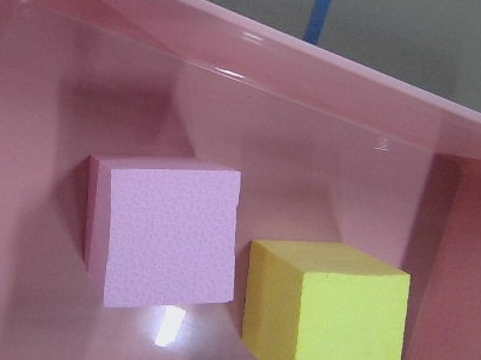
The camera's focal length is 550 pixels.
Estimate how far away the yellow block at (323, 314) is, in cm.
29.6
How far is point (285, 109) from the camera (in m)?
0.330
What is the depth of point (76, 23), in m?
0.297
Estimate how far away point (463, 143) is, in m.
0.308
